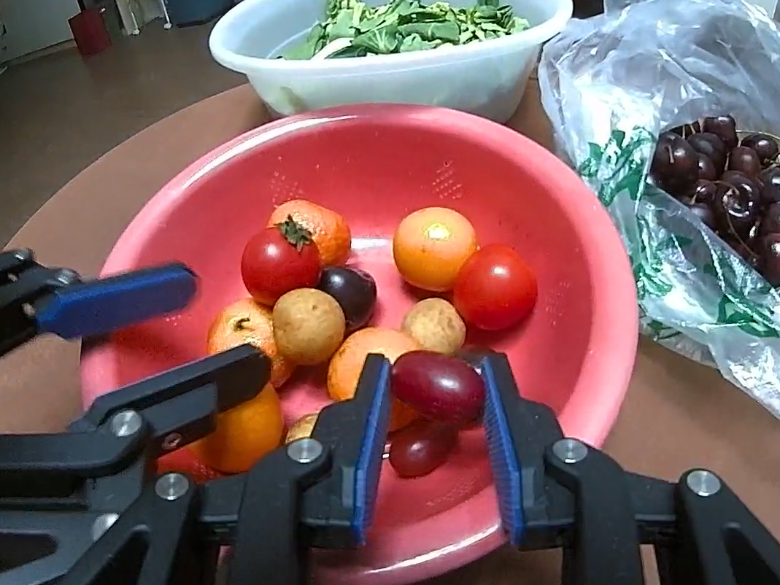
If the red tomato @ (495,292) were picked up and set down at the red bowl @ (377,164), it would have traveled across the image to the left.
the location of the oval dark red fruit @ (441,387) relative to the red bowl @ (377,164), in camera left/right, up/down, forward/back: 1.1 inches right, 3.1 inches down and 3.9 inches back
The vertical direction in the picture that takes the red tomato @ (495,292) to the red bowl @ (377,164) is up.
toward the oval dark red fruit @ (441,387), the camera-relative depth direction for the red tomato @ (495,292): closer
